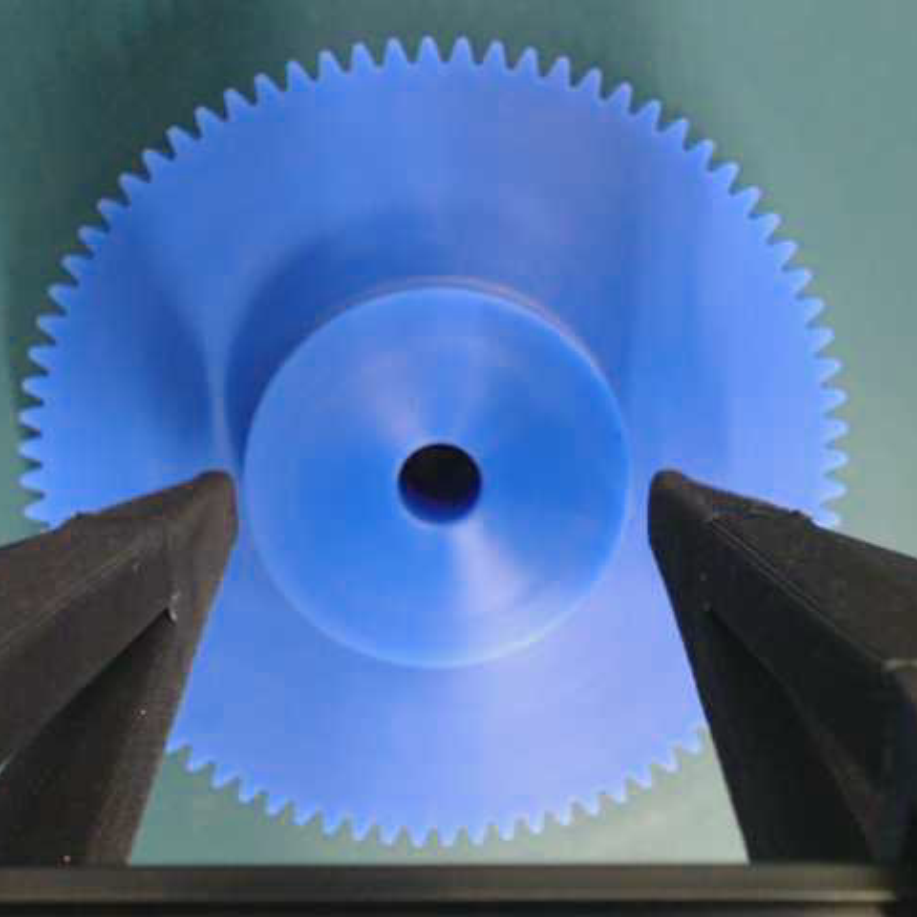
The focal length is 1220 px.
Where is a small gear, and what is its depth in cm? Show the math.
Position in the image: (430, 449)
Endpoints: (235, 92), (651, 772)
Apparent span = sqrt((651 - 235)**2 + (772 - 92)**2) = 797 px
Real span ~ 11.4 cm
Distance from the camera = focal length * real span / apparent span = 1220 * 11.4 / 797 = 17.5 cm
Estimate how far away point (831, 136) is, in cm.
18.5
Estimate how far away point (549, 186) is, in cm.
15.6
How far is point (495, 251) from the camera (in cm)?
15.7
